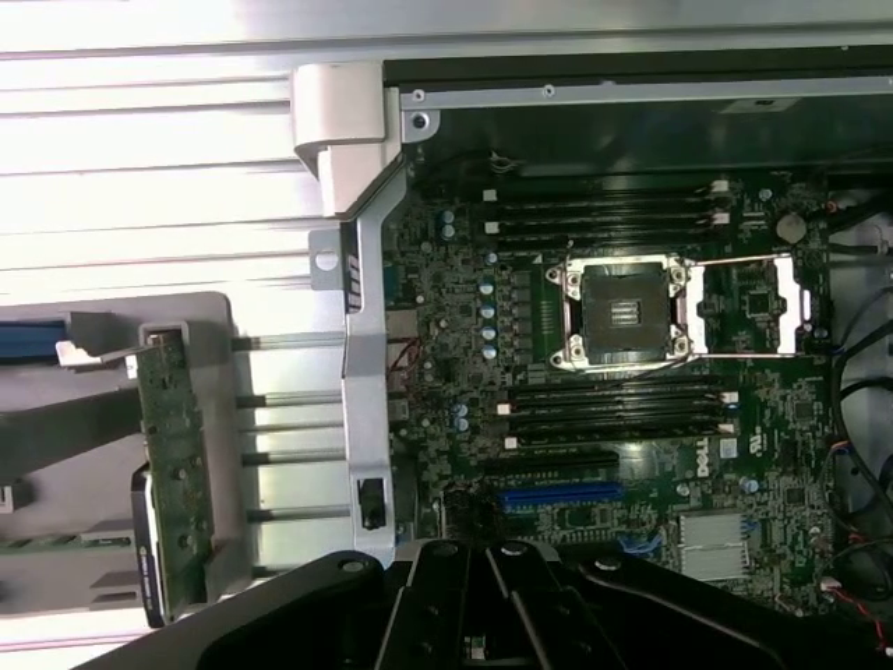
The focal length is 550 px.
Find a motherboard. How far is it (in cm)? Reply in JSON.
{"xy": [609, 345], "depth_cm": 36.0}
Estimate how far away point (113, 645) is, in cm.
37.5
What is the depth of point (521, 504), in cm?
36.3
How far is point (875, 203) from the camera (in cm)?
37.7
